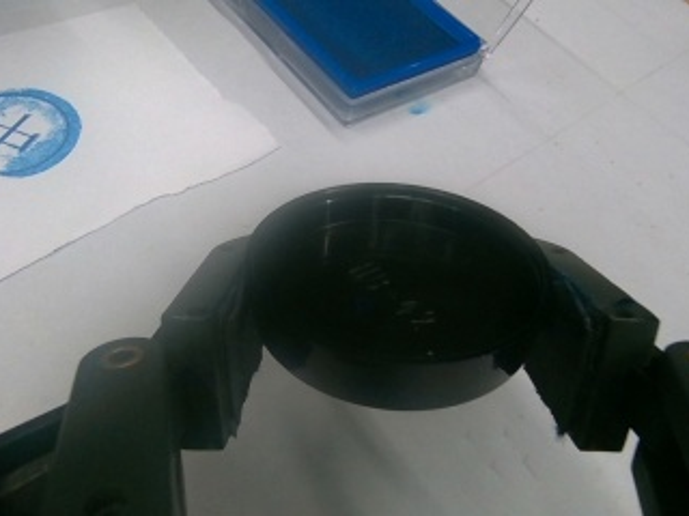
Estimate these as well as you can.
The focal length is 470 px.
between the surface at (186,244) and the surface at (386,205) which is further from camera
surface at (186,244)
I need to know which is nearer the camera, the surface at (440,233) or the surface at (35,373).
surface at (440,233)
Length of the straight line joining the surface at (552,276) and the surface at (627,484) in centimeters?
10.1
Can you tell how far the surface at (627,484) is from the camera in centimeters?
14.1
What's the camera's distance to the surface at (629,280) in centimeters?
18.3
How far from the surface at (629,280) is the surface at (35,373) in centimeters?
20.6
Please tell me the depth of the surface at (552,276) as seen from the camera. Report lengths in centimeters.
8.2
